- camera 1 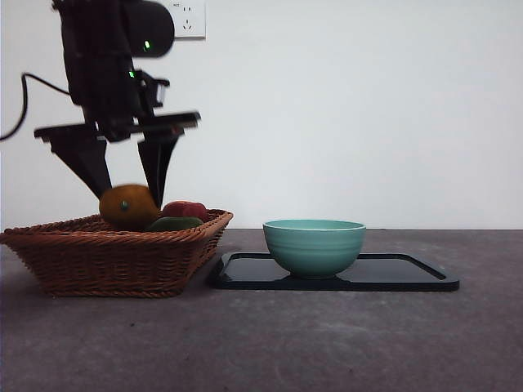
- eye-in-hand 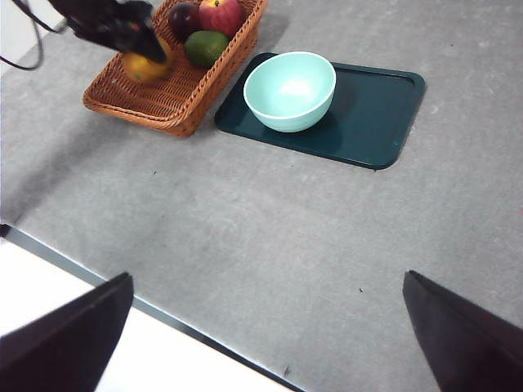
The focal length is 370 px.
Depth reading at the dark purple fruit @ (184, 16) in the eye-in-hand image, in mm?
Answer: 594 millimetres.
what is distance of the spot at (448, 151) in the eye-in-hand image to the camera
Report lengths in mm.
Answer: 440 millimetres.
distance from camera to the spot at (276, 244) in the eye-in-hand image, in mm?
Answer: 425 millimetres.
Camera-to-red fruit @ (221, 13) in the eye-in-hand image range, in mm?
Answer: 569 millimetres.
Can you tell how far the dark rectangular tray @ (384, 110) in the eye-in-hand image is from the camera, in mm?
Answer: 489 millimetres.
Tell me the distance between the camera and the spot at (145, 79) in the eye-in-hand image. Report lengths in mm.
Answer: 579 millimetres.
